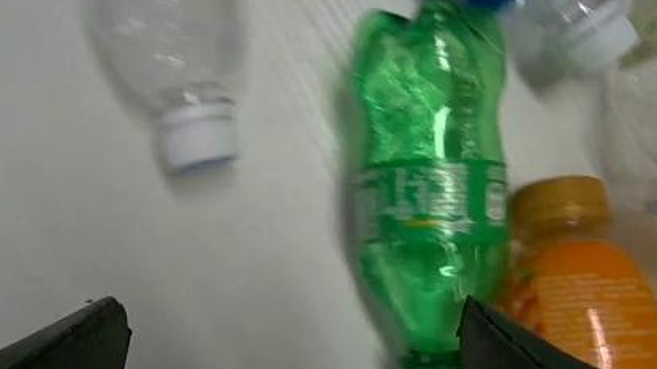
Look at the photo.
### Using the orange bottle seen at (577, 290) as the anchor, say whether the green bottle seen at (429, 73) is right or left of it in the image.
left

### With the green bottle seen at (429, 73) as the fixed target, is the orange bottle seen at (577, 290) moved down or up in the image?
up

